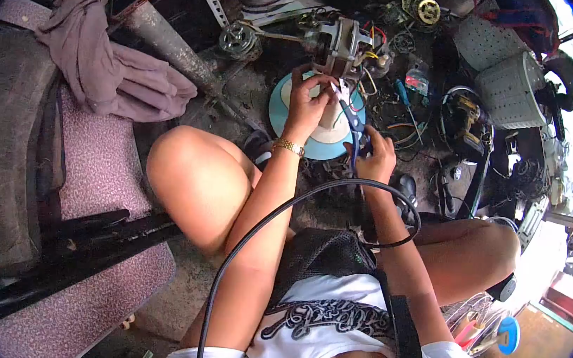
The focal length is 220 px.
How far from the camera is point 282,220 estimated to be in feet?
1.053

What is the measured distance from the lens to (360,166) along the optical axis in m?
0.405

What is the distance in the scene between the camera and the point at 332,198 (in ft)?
2.265

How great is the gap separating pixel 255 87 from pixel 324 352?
748 millimetres

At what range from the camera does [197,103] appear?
68.8 centimetres

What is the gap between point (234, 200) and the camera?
0.315 metres

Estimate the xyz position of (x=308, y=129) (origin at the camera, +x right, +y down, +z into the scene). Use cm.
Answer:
(3.6, -8.2, 35.4)

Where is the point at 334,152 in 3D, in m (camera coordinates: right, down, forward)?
(0.145, -0.082, 0.648)

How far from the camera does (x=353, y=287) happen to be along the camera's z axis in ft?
1.003

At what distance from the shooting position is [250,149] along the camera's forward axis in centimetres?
69.7

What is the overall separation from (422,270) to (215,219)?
0.343 meters

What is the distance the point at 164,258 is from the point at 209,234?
0.167 m

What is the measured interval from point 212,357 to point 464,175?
97.1 cm

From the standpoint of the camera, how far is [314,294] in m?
0.294

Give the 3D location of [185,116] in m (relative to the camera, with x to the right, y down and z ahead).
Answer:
(-0.362, -0.223, 0.696)

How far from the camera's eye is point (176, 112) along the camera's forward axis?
1.480 ft

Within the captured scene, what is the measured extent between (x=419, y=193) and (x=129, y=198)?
85.9 centimetres

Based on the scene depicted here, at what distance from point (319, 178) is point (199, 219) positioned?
1.453 ft
